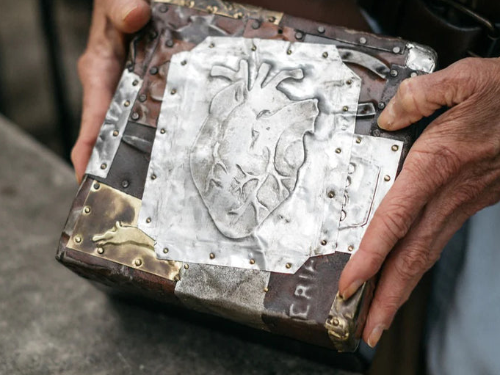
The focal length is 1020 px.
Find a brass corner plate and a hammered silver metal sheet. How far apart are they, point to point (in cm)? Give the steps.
Brass corner plate: pixel (216, 6), depth ≈ 55.1 cm
Hammered silver metal sheet: pixel (251, 154), depth ≈ 51.7 cm
Difference across the image ≈ 8.4 cm
Depth difference = 55.1 − 51.7 = 3.4 cm
Distance = √(difference across the image² + depth difference²) = √(8.4² + 3.4²) = 9.1 cm
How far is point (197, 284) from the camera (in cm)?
50.8
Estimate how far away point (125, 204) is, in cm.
52.8
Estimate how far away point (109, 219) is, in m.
0.53
